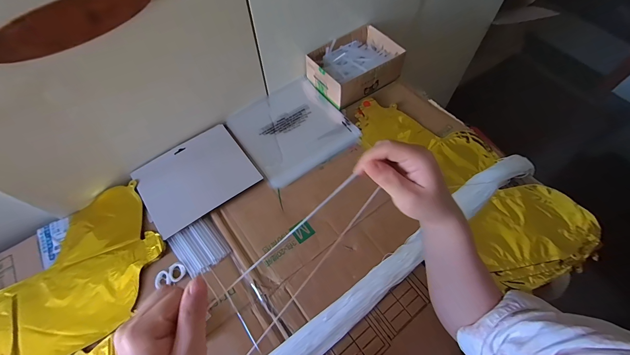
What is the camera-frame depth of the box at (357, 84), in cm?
64.1
